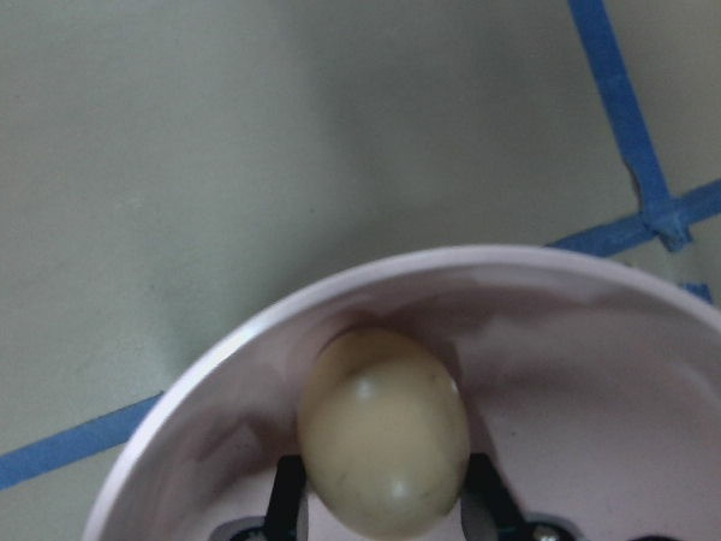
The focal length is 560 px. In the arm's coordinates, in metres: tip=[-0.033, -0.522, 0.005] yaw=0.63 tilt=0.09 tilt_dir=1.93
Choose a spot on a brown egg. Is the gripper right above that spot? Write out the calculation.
Brown egg: pixel (385, 434)
Going straight down, the gripper lands at: (383, 490)
Error right in the image ≈ -0.001 m
Error up in the image ≈ 0.022 m
Image right, in the arm's axes = (cos(yaw), sin(yaw)) = (cos(0.63), sin(0.63)) = (0.808, 0.589)
Image up, in the arm's axes = (-sin(yaw), cos(yaw)) = (-0.589, 0.808)
Move = error right * image right + error up * image up = -0.001 * (0.808, 0.589) + 0.022 * (-0.589, 0.808) = (-0.014, 0.017) m
Goal = tip + move = (-0.033, -0.522) + (-0.014, 0.017) = (-0.047, -0.505) m
Distance to move = sqrt((-0.014)^2 + 0.017^2) = 0.022 m
Lined up (within 0.02 m)? 0.022 >= 0.02, so no
